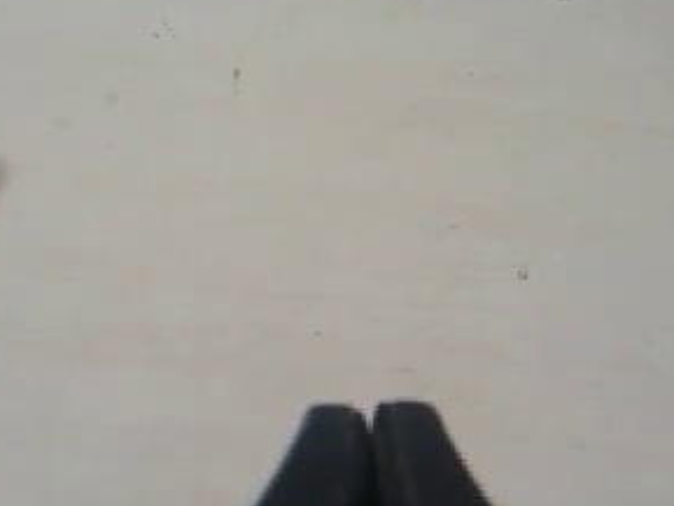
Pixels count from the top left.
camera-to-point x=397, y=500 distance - 96 millimeters.
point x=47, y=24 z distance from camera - 555 millimeters.
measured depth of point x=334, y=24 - 561 millimeters.
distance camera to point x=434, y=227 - 434 millimeters.
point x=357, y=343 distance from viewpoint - 384 millimeters.
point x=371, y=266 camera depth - 415 millimeters.
